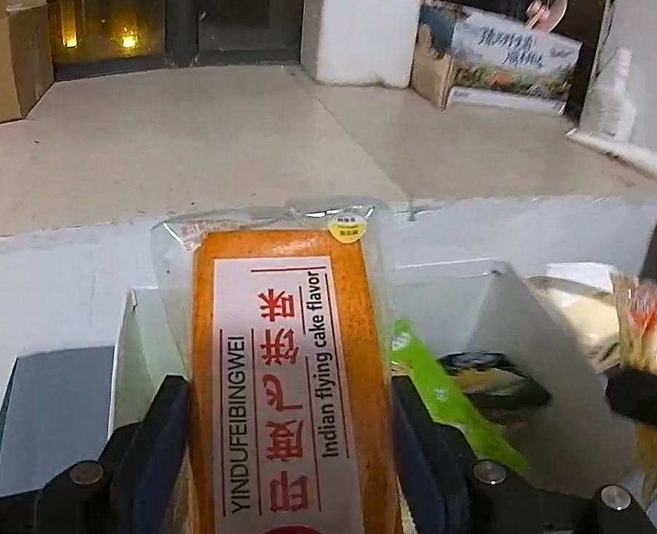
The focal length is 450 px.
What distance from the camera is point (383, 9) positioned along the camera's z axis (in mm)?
615

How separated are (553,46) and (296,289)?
2.584 feet

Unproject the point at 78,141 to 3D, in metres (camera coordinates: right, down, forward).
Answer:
(-0.281, -0.144, 0.435)

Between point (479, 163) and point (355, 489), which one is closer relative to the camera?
point (355, 489)

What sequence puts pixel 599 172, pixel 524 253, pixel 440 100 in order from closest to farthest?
pixel 524 253 < pixel 599 172 < pixel 440 100

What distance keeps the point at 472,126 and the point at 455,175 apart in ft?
0.661

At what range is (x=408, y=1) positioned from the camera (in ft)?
2.018

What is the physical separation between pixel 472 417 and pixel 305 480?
0.182 metres

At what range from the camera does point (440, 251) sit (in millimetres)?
433

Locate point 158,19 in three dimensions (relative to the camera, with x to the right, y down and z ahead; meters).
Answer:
(-0.302, -0.456, 0.684)

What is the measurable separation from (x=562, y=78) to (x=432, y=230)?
56.3cm

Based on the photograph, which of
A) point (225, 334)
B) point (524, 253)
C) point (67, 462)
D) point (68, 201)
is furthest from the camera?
point (524, 253)

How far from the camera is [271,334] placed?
121 mm

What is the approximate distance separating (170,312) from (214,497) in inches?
7.85

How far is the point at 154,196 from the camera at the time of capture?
34.9cm

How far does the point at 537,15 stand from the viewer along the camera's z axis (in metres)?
0.678

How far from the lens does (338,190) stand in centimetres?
39.2

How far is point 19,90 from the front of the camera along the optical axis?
1.552ft

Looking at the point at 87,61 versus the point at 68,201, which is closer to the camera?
the point at 68,201

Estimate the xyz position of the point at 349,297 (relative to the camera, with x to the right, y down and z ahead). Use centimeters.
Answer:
(0.6, 0.9, 13.1)

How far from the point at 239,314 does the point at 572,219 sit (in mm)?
474

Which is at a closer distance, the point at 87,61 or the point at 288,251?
the point at 288,251

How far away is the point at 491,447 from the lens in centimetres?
23.2
